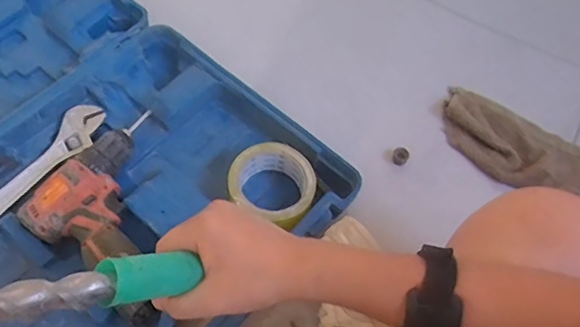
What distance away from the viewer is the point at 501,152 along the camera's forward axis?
27.49 inches

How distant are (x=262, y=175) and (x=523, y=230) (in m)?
0.335

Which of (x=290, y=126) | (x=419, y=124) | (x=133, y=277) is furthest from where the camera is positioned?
(x=419, y=124)

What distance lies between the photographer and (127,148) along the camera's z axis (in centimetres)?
62.3

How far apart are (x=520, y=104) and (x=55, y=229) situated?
0.820 meters

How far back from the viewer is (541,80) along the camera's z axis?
892mm

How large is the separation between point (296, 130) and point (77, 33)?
0.349 meters

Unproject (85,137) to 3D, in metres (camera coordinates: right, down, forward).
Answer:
(-0.253, -0.033, 0.642)

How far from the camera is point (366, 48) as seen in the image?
0.824 meters

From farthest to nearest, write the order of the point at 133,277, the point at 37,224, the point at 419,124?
the point at 419,124, the point at 37,224, the point at 133,277

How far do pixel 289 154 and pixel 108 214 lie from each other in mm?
216

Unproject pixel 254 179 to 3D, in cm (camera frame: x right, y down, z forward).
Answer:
(-4.6, 2.1, 66.7)

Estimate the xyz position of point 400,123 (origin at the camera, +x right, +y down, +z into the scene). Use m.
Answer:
(0.149, -0.055, 0.703)

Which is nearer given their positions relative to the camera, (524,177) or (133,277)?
(133,277)

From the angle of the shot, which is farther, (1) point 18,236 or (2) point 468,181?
(2) point 468,181

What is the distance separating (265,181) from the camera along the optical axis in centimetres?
66.3

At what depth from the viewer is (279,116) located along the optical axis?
0.648m

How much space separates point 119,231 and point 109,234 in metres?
0.015

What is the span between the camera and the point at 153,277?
0.333m

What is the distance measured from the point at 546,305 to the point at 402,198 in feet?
1.168

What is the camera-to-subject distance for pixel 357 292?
0.348 m

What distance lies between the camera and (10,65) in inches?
27.85

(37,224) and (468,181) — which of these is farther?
(468,181)
